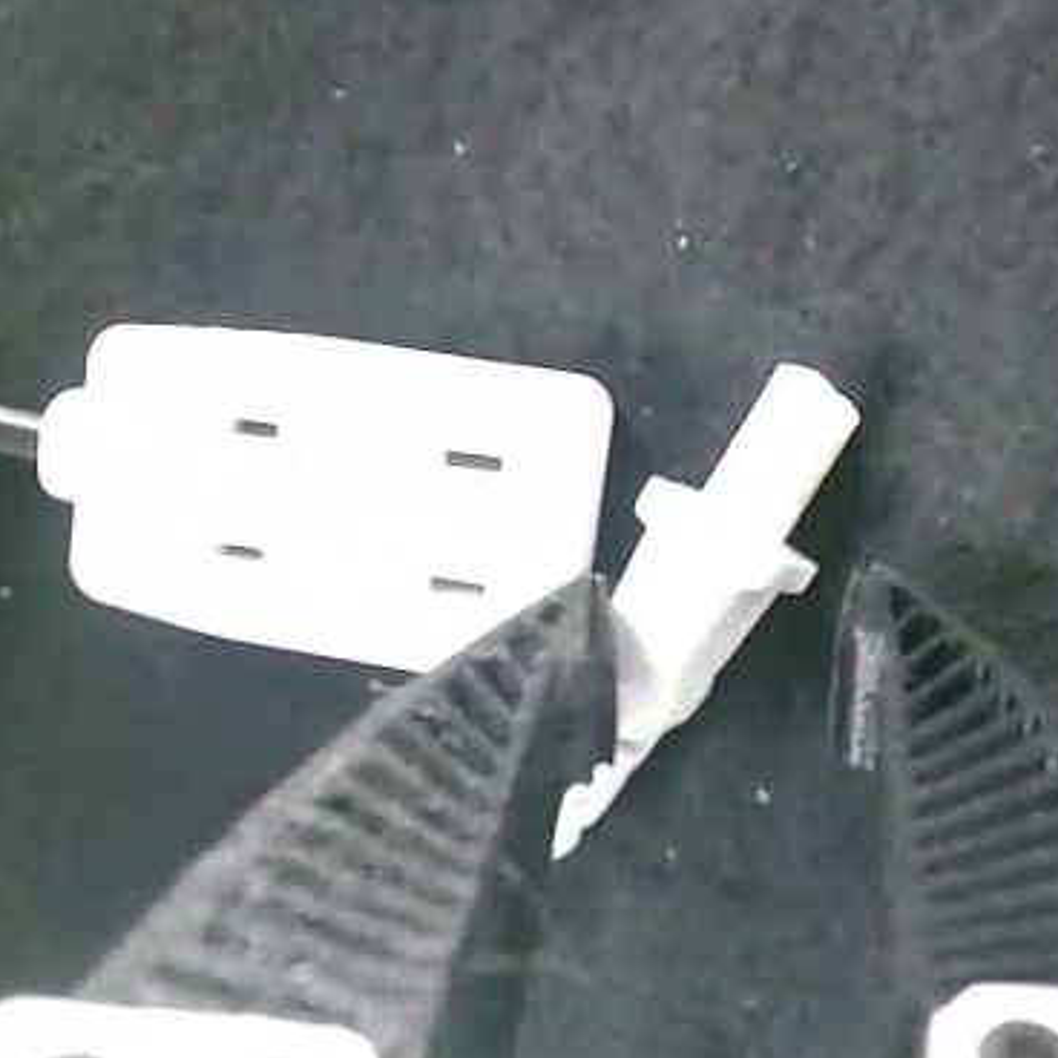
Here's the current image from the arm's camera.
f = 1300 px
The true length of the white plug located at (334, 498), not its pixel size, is 6 centimeters.
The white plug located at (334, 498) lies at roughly 13 centimeters from the camera.
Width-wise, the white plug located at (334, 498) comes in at 3 centimeters.
